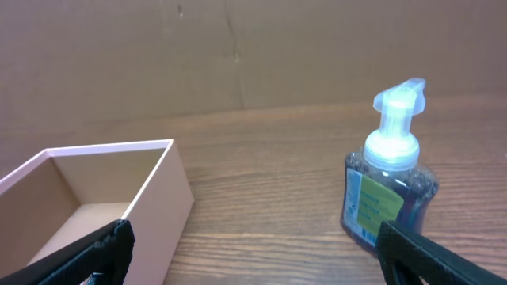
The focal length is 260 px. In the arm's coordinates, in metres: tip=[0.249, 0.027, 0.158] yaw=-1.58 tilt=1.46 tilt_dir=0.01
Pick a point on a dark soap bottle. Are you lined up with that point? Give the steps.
Dark soap bottle: at (386, 186)
Spot straight below the gripper: below the picture
Gap right in the picture ≈ 0.104 m
Gap up in the picture ≈ 0.102 m
Picture right, in the arm's axes = (cos(yaw), sin(yaw)) = (cos(-1.58), sin(-1.58)) = (-0.009, -1.000)
Picture up, in the arm's axes = (-sin(yaw), cos(yaw)) = (1.000, -0.009)
Move = gap right · picture right + gap up · picture up = 0.104 · (-0.009, -1.000) + 0.102 · (1.000, -0.009) = (0.101, -0.105) m
New position = tip + move = (0.249, 0.027) + (0.101, -0.105) = (0.350, -0.078) m
Distance to move = √(0.101² + (-0.105)²) = 0.146 m
Lined up (within 0.02 m)? 0.146 ≥ 0.02, so no
